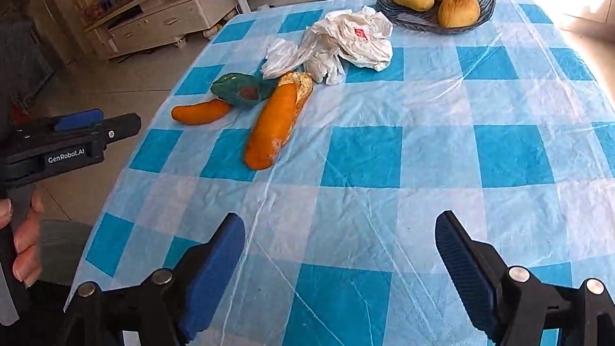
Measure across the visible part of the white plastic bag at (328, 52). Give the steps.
True span ≈ 6.1 cm
Edge pixels: (319, 21), (337, 83)
Apparent span = √((337 - 319)² + (83 - 21)²) = 65 px
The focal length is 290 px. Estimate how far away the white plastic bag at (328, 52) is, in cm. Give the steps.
Distance from the camera = focal length · true span / apparent span = 290 · 6.1 / 65 = 27.2 cm
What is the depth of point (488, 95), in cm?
22.2
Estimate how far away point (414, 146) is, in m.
0.205
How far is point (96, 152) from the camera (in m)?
0.133
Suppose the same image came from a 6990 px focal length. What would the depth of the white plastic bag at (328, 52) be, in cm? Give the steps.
Distance from the camera = focal length · true span / apparent span = 6990 · 6.1 / 65 = 656.0 cm
